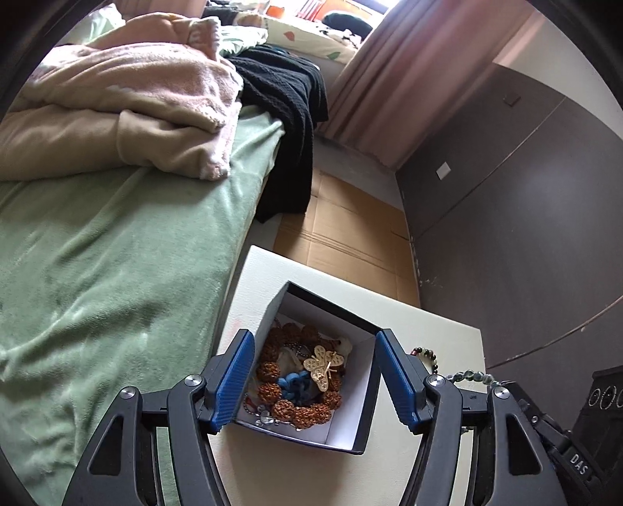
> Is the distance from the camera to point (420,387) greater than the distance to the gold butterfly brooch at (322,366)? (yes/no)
No.
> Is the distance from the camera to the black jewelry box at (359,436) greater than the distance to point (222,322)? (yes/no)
No.
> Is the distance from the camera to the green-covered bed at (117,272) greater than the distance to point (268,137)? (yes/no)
No.
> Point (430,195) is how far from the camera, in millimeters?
Approximately 1157 mm.
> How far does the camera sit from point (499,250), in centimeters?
Approximately 68.4 cm.
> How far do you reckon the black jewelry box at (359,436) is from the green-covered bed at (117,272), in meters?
Approximately 0.259 m.
